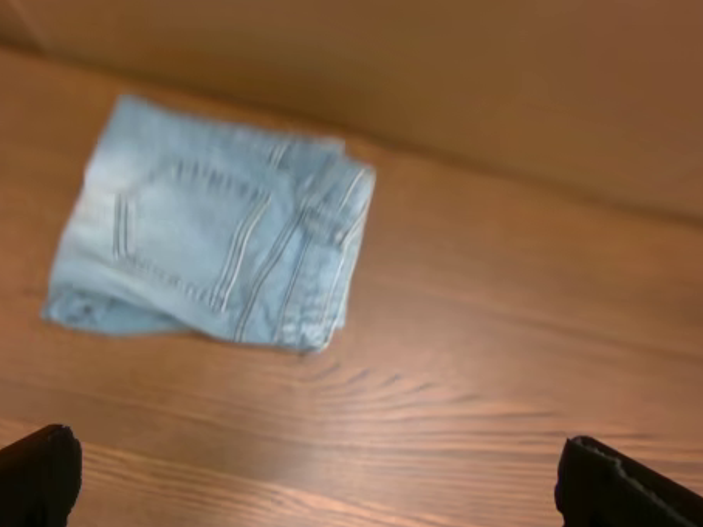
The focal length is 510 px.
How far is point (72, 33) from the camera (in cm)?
51.2
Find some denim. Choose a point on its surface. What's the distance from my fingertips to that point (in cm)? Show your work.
Where the fingertips would meet: pixel (317, 454), depth ≈ 9.5 cm
Denim: pixel (212, 241), depth ≈ 47.2 cm
Ahead = object depth − fingertip depth = 47.2 − 9.5 = 37.7 cm
Right of the fingertips ≈ -10.2 cm
Down from the fingertips ≈ -6.7 cm
Total distance = √(ahead² + right² + down²) = √(37.7² + (-10.2)² + (-6.7)²) = 39.6 cm
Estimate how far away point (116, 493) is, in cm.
43.4
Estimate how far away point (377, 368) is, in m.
0.493
